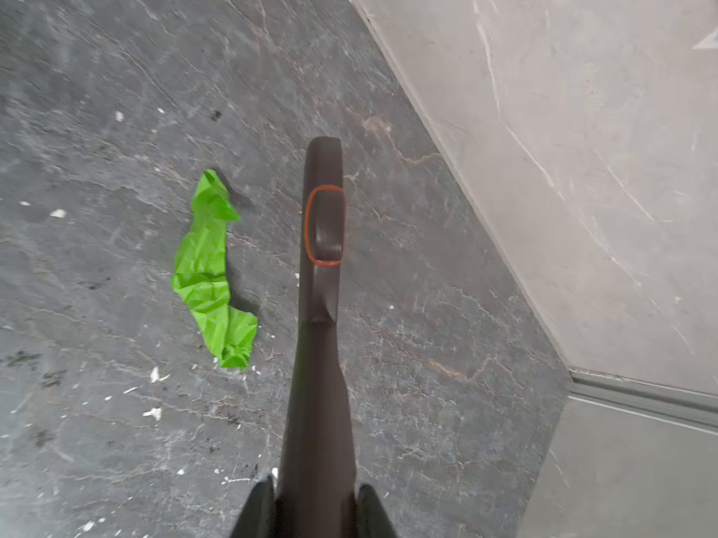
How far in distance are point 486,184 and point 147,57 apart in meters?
0.36

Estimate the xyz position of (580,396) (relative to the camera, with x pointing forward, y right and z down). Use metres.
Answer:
(0.634, 0.346, 0.193)

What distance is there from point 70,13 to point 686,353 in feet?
2.22

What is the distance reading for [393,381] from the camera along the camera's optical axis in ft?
1.23

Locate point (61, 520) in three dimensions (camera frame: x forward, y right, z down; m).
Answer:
(0.199, -0.182, 0.145)

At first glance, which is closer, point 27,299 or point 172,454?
point 27,299

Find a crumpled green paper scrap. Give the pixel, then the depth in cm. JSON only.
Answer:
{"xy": [209, 272], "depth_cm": 25.3}

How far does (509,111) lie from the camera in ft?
1.25

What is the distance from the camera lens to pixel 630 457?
0.56 m

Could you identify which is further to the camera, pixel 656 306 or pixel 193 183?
pixel 656 306

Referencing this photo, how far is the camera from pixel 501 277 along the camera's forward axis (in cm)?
49.4

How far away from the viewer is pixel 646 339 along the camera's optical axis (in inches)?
20.20

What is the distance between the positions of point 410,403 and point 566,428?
14.76 inches

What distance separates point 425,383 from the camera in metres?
0.40

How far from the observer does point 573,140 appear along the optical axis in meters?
0.37

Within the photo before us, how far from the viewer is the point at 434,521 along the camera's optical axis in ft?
1.35

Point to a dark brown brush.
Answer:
(321, 302)

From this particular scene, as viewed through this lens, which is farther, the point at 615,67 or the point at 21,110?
the point at 615,67

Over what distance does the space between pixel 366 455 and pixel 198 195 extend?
0.27 metres
